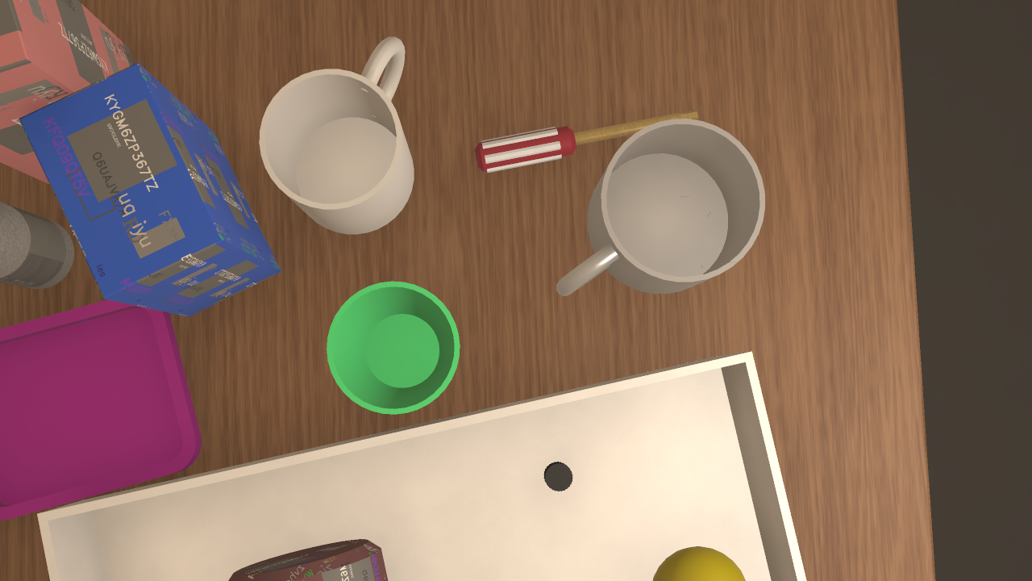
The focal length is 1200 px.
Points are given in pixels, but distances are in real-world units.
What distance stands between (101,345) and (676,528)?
1.202ft

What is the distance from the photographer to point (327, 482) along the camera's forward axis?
724mm

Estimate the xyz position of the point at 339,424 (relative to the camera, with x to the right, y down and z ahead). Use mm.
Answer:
(-108, 82, 730)

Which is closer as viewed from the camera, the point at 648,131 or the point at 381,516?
the point at 648,131

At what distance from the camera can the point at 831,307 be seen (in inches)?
29.25

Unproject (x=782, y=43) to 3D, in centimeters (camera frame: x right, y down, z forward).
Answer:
(16.8, -15.5, 75.5)

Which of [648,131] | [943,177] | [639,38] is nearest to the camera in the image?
[648,131]

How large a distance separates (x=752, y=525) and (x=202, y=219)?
14.85 inches

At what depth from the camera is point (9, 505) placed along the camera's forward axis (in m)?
0.713

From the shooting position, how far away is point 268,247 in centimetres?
72.7

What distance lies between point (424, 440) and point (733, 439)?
0.189 m

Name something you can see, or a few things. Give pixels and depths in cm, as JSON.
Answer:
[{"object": "box", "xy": [149, 195], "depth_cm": 57.2}]

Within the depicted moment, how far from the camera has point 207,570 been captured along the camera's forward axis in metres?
0.718

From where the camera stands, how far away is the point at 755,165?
657 mm

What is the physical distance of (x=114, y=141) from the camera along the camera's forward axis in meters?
0.573

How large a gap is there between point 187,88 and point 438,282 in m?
0.197

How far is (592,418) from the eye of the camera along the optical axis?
73.1cm
